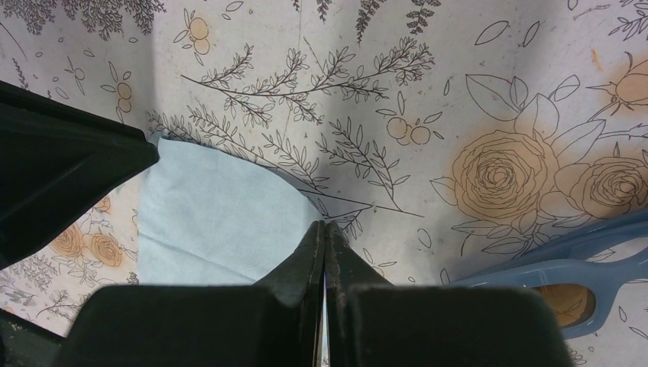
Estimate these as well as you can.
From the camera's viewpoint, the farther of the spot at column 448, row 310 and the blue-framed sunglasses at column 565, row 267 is the blue-framed sunglasses at column 565, row 267.
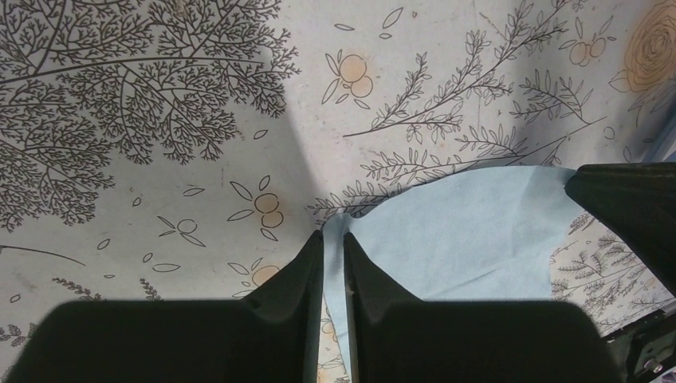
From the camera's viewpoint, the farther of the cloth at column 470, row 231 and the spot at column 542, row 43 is the cloth at column 470, row 231.
